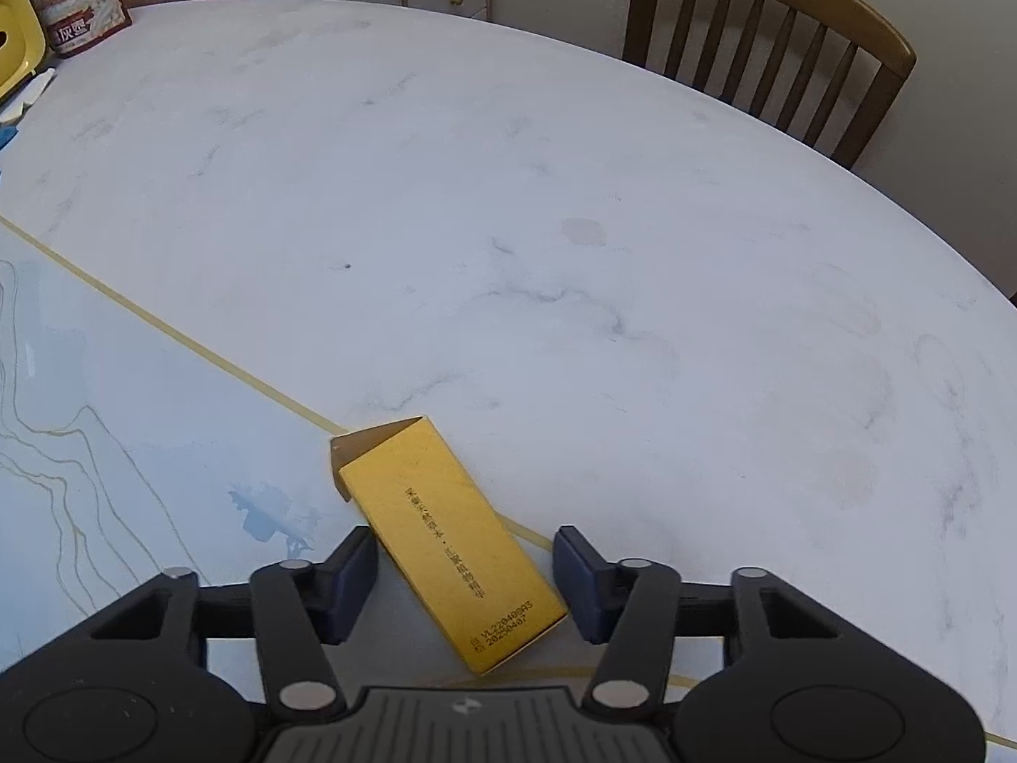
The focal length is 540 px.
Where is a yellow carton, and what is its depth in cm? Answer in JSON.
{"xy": [448, 548], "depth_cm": 13.7}
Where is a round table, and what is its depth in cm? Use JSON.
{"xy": [541, 220], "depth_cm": 22.7}
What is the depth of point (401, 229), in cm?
22.5
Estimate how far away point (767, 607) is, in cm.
7.6
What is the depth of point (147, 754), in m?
0.04
